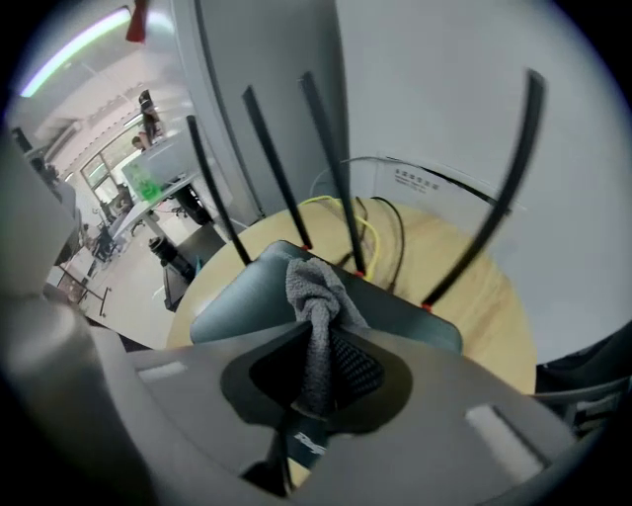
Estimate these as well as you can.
### Along the viewing direction, how far away is the point at x=314, y=149? Report lengths in inches. Leave out the unit.
17.5

### Please compute the straight-line distance between the grey cloth @ x=314, y=290 and the point at x=386, y=323. Report lengths in inches. Leave out the unit.
3.0

### What's the depth to the point at x=272, y=237? Report lengths in inches. Leave out the unit.
11.0

### What's the camera's distance to the grey cloth @ x=314, y=290? Report lengths in inches. Leave out the unit.
4.3

### Report the depth value at the router @ x=245, y=295. Report lengths in inches. Leave out the unit.
6.1

